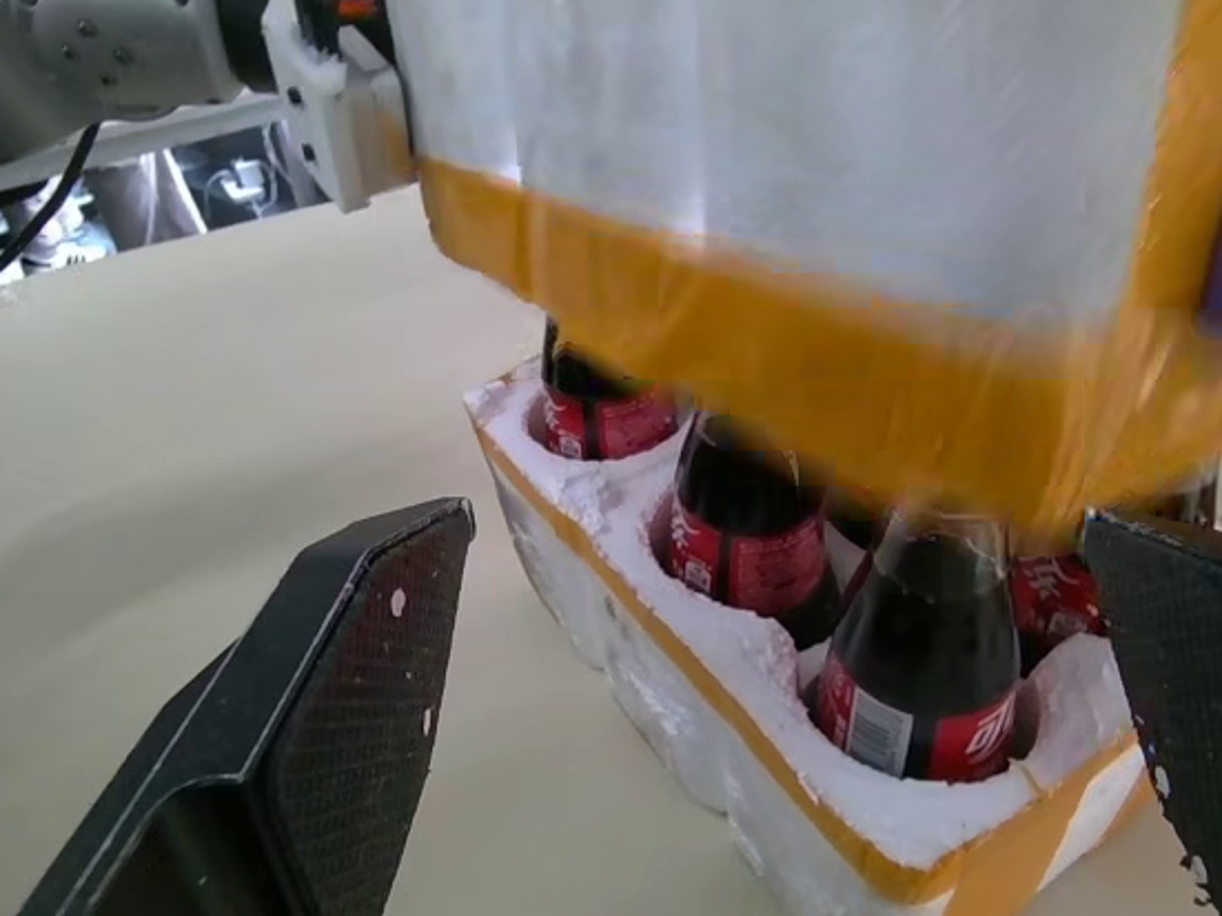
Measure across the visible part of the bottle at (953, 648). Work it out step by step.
True span ≈ 4.4 cm
Edge pixels: (836, 634), (1018, 657)
Span in the image = √((1018 − 836)² + (657 − 634)²) = 183 px
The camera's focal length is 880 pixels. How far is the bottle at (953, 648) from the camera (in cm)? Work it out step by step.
Distance = focal length × true span / span in the image = 880 × 4.4 / 183 = 21.2 cm
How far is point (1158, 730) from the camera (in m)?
0.086
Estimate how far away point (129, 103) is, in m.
0.319
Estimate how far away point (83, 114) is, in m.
0.324
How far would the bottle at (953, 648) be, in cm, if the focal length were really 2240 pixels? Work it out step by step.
Distance = focal length × true span / span in the image = 2240 × 4.4 / 183 = 53.9 cm
